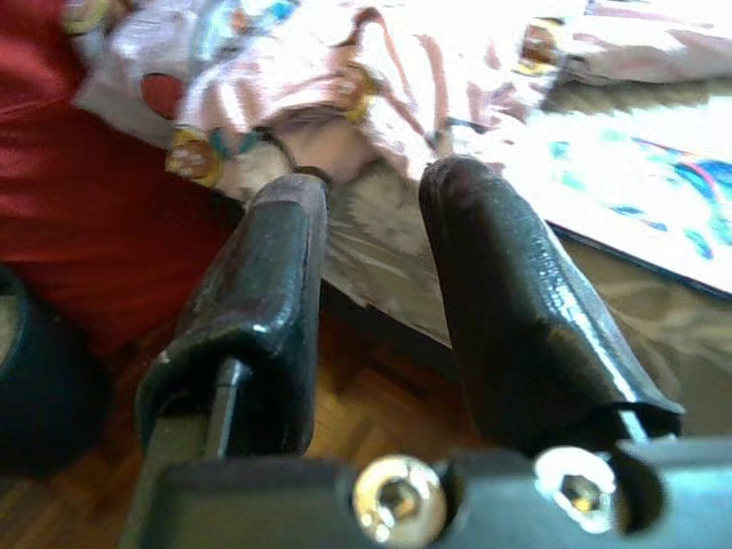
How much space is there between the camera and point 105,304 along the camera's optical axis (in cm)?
81.3

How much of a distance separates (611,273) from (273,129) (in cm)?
38.0

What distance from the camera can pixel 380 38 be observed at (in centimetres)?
48.3

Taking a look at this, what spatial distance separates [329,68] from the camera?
0.54 m

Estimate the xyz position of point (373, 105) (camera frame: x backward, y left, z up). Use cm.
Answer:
(-46.5, -1.2, 16.0)

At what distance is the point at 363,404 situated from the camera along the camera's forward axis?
0.80 metres

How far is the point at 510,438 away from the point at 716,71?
63.4 centimetres

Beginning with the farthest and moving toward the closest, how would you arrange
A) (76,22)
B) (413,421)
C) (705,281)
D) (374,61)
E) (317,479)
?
(413,421), (76,22), (374,61), (705,281), (317,479)

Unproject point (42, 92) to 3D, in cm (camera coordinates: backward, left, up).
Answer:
(-57.2, 39.5, 21.3)

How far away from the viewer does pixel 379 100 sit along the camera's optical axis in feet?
1.53

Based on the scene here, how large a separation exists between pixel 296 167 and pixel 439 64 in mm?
187

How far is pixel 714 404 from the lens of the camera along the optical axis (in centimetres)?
43.4

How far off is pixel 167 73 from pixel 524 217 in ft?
2.06

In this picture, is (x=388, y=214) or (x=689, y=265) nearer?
(x=689, y=265)

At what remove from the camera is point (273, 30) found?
24.15 inches

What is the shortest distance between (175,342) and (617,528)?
0.207ft

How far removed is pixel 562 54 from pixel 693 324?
0.31m

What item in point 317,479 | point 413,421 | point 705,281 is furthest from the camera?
point 413,421

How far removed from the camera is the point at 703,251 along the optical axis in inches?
15.97

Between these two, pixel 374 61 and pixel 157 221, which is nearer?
pixel 374 61

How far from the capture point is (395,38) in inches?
18.92

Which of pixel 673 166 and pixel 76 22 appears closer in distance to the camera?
pixel 673 166

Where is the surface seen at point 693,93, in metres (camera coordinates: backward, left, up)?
(-0.531, -0.386, 0.198)
